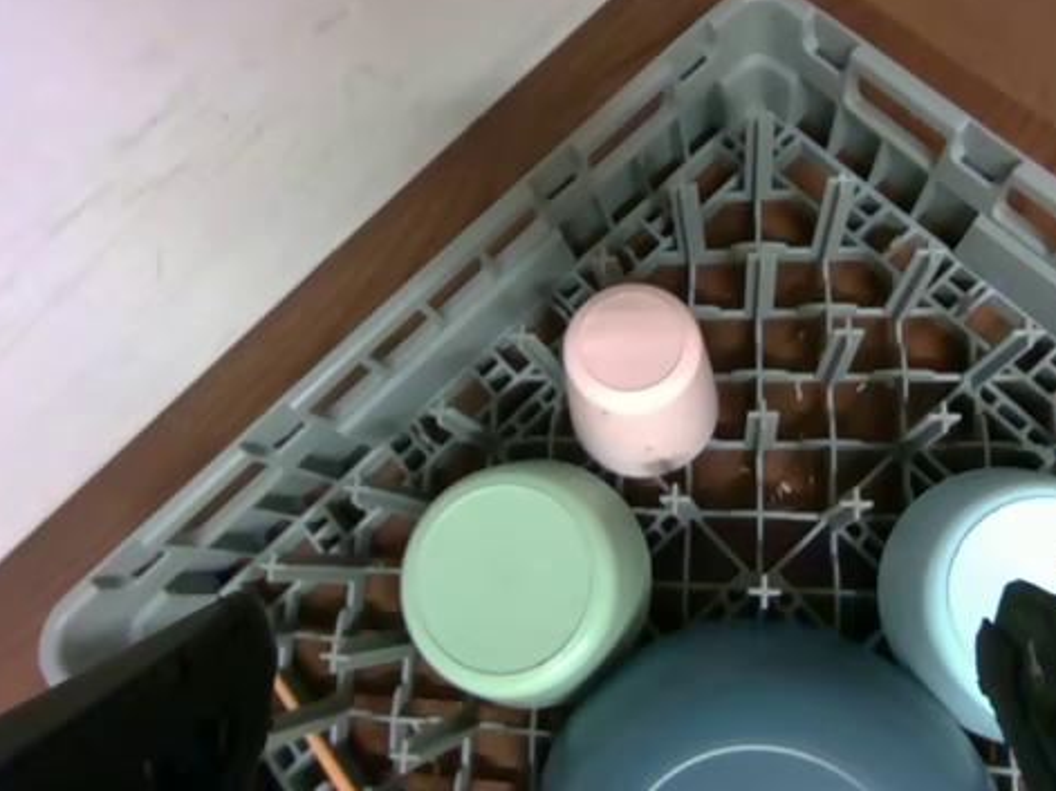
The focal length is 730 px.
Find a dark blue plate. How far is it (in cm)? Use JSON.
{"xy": [770, 713], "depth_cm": 27.2}
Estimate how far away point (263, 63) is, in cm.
36.7
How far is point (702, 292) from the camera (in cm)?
42.6
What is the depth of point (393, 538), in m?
0.42
